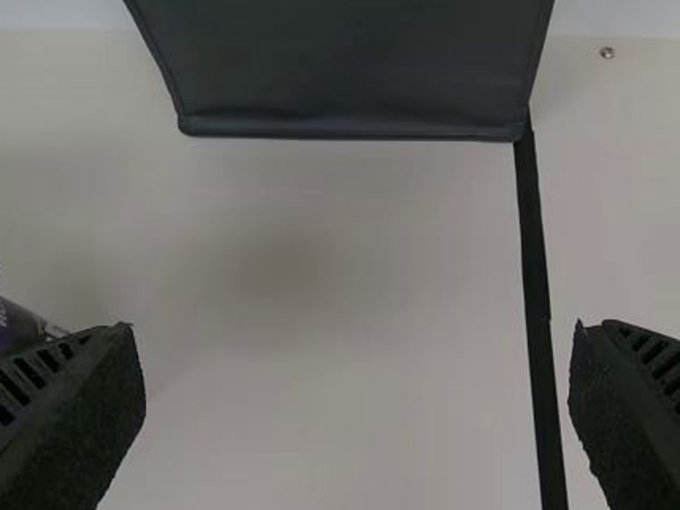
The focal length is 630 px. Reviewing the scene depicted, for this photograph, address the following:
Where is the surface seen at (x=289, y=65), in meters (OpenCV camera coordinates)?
(-0.037, -0.143, 0.492)

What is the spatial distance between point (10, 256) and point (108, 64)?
205 millimetres

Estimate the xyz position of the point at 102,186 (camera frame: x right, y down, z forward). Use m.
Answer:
(-0.196, -0.056, 0.543)

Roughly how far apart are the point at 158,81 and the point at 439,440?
1.336 feet

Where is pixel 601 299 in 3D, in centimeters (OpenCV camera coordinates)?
(19.9, 3.4, 45.8)

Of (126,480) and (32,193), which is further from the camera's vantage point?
(32,193)

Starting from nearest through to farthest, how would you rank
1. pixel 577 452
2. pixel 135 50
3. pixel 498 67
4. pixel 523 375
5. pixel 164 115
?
pixel 577 452
pixel 523 375
pixel 498 67
pixel 164 115
pixel 135 50

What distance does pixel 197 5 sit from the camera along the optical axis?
0.450m

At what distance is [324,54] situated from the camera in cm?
47.8

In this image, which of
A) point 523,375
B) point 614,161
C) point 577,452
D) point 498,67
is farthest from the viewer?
point 614,161

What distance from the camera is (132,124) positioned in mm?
573

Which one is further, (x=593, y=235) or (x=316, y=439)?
(x=593, y=235)

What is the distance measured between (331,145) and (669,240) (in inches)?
11.42

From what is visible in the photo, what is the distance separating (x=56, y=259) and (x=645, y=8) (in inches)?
21.52

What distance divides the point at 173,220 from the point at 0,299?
198 millimetres

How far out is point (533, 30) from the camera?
0.442 meters

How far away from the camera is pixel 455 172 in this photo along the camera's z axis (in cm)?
52.4

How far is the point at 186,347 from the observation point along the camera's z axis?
46.8 cm

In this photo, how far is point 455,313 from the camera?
0.463 metres

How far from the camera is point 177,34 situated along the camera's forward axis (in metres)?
0.476

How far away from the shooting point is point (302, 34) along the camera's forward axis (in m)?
0.464

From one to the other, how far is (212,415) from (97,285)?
0.143 m
